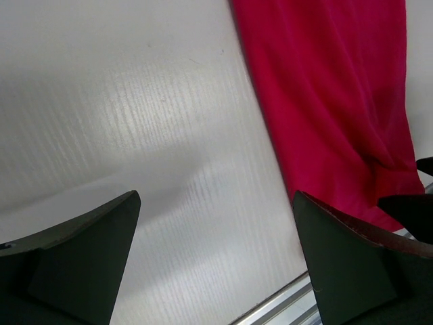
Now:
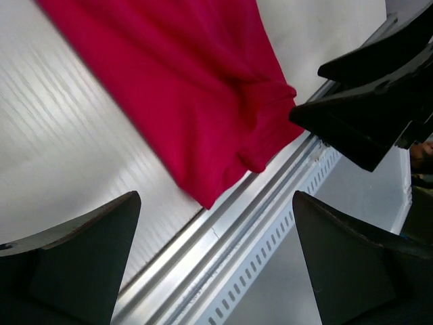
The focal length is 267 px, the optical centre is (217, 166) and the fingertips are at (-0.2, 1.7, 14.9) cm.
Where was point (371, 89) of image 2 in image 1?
out of view
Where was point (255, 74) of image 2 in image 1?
[393, 158]
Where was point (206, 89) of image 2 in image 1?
[347, 162]
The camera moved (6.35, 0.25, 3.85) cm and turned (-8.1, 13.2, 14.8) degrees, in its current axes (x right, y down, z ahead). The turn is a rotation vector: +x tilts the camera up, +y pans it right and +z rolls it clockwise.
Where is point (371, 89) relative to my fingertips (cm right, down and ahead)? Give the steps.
Match in image 1: out of view, so can't triangulate
Depth: about 18.0 cm
Right of the camera: about 10.5 cm
Down from the camera: about -5.3 cm
From the fingertips = (right, down, depth) - fingertips = (10.5, -5.3, 18.0) - (-0.2, 1.7, 14.9) = (10.7, -7.0, 3.1) cm
Is that point where the fingertips would close? no
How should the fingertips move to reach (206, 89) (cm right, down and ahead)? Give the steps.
Match in image 1: (347, 162)
Lens distortion: small
Corrected for the turn = (347, 162) rotated by (8.1, -13.2, -14.8) degrees = (270, 102)
Shift in x = 270 - 206 = 64 px
Pixels from centre = 270 - 217 = 53 px
Depth = (focal length * move right - pixels from centre * move ahead) / shift = (267 * 6.35 - 53 * 3.85) / 64 = (1695.45 - 204.05) / 64 = 1491.4 / 64 = 23.3 cm
Right of the camera = (x - centre x) * depth / focal length = (206 - 217) * 23.3 / 267 = -1.0 cm
Down from the camera = (y - centre y) * depth / focal length = (89 - 166) * 23.3 / 267 = -6.7 cm
From the fingertips = (right, down, depth) - fingertips = (-1.0, -6.7, 23.3) - (-0.2, 1.7, 14.9) = (-0.8, -8.4, 8.4) cm
Is that point where the fingertips would close? no
